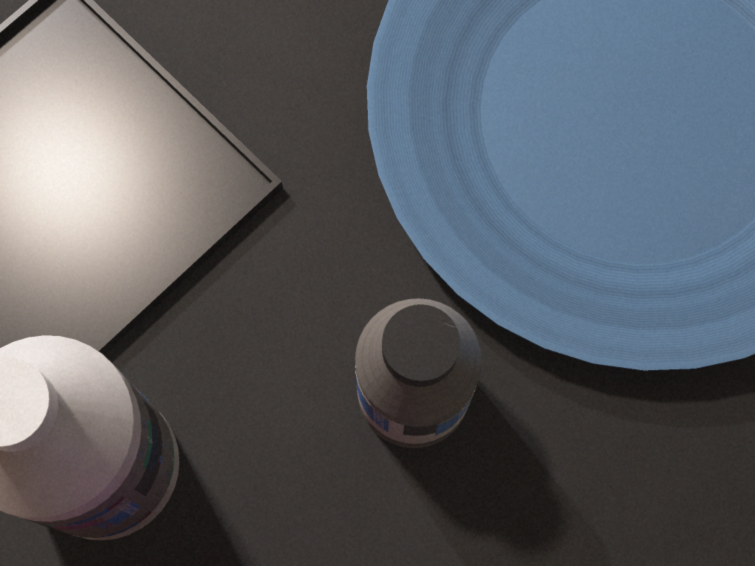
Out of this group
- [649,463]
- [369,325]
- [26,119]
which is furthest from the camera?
[26,119]

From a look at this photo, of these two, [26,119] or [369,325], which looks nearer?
[369,325]

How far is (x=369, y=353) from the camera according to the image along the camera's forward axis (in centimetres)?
51.4

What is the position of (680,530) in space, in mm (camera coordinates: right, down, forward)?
(136, 112, 577)

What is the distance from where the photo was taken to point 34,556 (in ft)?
1.883

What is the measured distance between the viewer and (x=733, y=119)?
0.625 m

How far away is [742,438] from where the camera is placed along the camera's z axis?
1.929 feet

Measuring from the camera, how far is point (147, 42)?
641 mm

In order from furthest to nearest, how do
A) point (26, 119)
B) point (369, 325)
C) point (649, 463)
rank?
point (26, 119)
point (649, 463)
point (369, 325)

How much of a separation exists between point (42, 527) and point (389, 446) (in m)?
0.161

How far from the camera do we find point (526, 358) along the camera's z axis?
23.54 inches

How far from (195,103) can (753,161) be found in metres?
0.271

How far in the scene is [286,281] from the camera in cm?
60.8

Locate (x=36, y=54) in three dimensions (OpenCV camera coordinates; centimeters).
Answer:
(-16.9, -11.3, 63.5)

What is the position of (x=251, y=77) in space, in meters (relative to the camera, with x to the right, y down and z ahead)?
(-0.062, -0.102, 0.636)

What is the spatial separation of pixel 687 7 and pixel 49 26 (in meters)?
0.319

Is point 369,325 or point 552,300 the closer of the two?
point 369,325

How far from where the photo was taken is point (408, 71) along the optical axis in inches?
24.34

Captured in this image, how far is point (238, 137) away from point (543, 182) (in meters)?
0.150

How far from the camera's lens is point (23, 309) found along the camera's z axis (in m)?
0.601

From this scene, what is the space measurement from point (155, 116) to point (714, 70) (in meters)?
0.275

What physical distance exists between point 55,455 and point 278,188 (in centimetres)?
20.7

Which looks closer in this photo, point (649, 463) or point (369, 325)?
point (369, 325)
